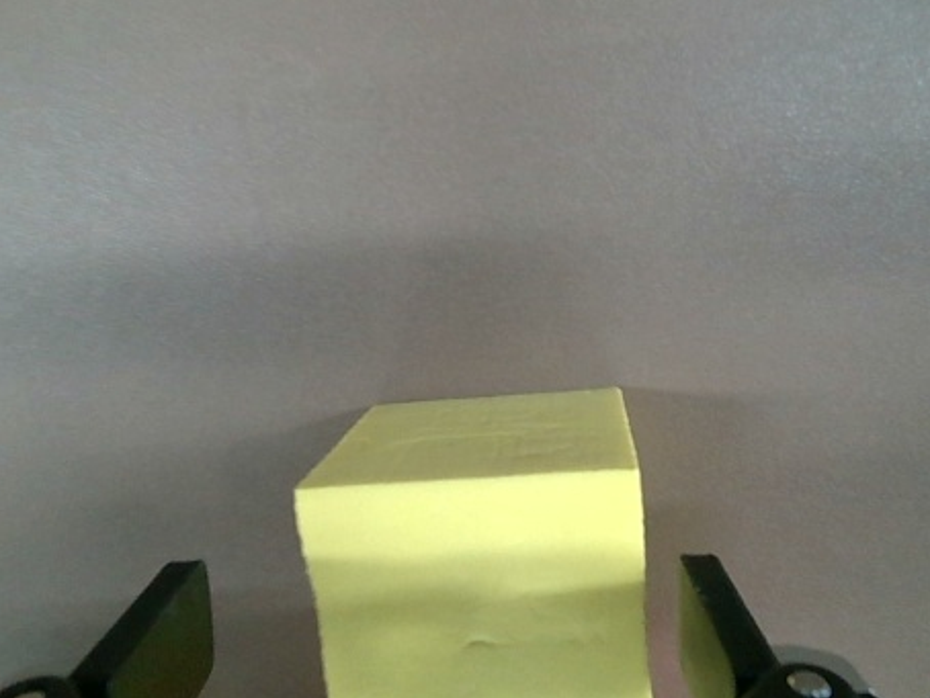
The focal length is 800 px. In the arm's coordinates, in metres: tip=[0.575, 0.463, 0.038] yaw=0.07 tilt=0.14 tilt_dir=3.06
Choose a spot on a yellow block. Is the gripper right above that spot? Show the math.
Yellow block: at (472, 527)
Spot straight below the gripper: (444, 572)
Offset right in the image ~ 0.011 m
Offset up in the image ~ 0.021 m
Image right, in the arm's axes = (cos(yaw), sin(yaw)) = (cos(0.07), sin(0.07)) = (0.998, 0.070)
Image up, in the arm's axes = (-sin(yaw), cos(yaw)) = (-0.070, 0.998)
Move = offset right * image right + offset up * image up = 0.011 * (0.998, 0.070) + 0.021 * (-0.070, 0.998) = (0.010, 0.022) m
New position = tip + move = (0.575, 0.463) + (0.010, 0.022) = (0.585, 0.485) m
Length of the move = sqrt(0.010**2 + 0.022**2) = 0.024 m
Lined up (within 0.02 m)? 0.024 >= 0.02, so no
